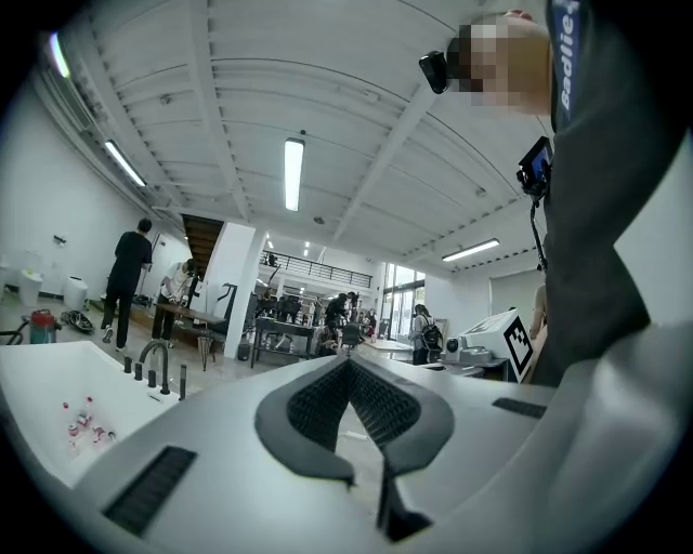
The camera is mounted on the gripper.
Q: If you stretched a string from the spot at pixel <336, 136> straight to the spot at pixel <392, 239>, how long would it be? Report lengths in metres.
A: 2.43 m
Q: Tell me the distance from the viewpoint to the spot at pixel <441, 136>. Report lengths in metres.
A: 1.21 m
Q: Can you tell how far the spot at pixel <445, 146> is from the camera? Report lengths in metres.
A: 1.29 m
